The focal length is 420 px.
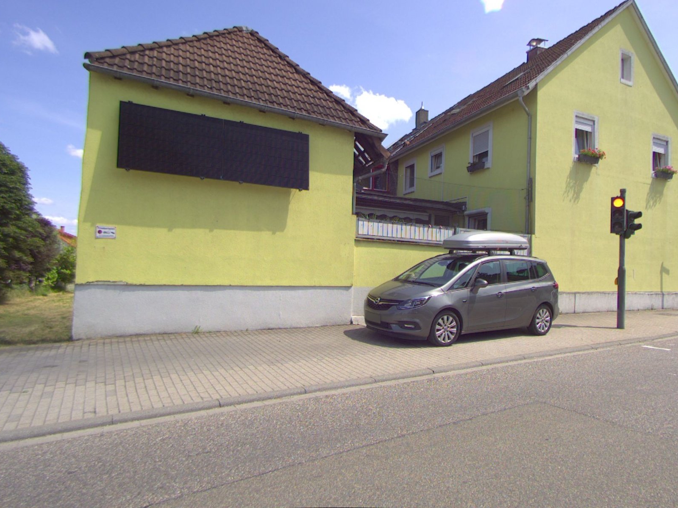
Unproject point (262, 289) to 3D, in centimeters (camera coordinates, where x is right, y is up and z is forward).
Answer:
(-154, -69, 835)

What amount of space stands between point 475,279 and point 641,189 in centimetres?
1026

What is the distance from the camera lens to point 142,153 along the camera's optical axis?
7231 mm

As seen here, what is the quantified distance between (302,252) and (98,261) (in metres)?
3.67

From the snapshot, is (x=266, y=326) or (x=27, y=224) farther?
(x=27, y=224)

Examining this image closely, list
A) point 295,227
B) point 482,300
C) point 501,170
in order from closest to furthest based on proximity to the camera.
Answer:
point 482,300 < point 295,227 < point 501,170

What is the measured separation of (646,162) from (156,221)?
15.5 m

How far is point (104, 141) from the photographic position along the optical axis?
715 centimetres

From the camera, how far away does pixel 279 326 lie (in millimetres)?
8453

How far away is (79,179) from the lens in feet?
22.9

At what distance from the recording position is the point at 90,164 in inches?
277

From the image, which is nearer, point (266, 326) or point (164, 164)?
point (164, 164)

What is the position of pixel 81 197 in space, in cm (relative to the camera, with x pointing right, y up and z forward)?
(-428, 91, 701)

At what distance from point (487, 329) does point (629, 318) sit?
5215mm

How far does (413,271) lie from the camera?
9148 mm

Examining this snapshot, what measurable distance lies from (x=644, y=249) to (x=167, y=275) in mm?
14960

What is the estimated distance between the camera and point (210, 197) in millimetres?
7872

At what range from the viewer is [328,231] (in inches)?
352

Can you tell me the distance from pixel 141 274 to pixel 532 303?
7541 millimetres

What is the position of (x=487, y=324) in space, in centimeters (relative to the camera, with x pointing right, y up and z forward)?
(288, -132, 806)

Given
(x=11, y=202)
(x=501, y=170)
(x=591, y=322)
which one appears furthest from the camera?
(x=11, y=202)

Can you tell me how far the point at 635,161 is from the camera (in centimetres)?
1382

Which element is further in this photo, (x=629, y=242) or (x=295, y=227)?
(x=629, y=242)
